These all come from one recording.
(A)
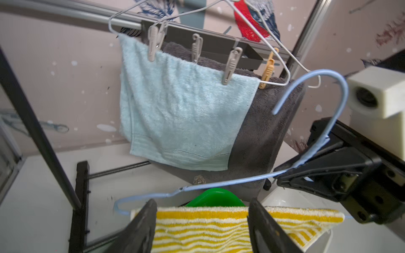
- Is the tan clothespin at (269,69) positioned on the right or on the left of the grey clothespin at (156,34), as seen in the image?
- right
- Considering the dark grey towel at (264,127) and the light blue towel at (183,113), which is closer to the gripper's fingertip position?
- the light blue towel
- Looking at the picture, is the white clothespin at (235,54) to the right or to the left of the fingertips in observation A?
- right
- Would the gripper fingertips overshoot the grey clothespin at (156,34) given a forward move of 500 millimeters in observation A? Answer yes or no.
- yes
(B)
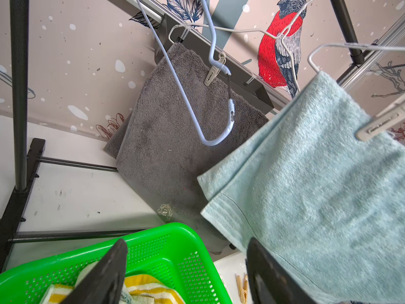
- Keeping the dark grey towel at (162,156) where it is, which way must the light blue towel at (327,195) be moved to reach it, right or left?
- left
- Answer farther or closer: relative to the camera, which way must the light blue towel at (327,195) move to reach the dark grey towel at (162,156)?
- farther
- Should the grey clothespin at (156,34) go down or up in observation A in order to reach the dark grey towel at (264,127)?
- down
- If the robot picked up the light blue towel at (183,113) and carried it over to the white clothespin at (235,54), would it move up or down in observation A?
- up
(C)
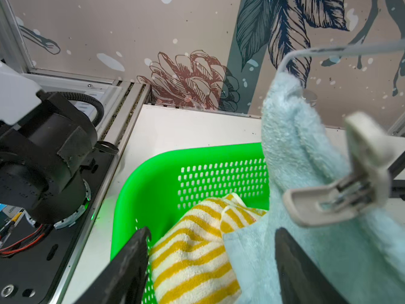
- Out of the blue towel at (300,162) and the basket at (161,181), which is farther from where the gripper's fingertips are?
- the basket
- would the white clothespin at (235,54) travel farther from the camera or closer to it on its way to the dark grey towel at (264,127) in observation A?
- farther
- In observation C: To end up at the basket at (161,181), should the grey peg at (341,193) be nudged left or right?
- left
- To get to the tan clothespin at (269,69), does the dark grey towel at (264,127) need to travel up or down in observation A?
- up
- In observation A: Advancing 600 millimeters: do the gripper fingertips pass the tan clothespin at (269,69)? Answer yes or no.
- yes
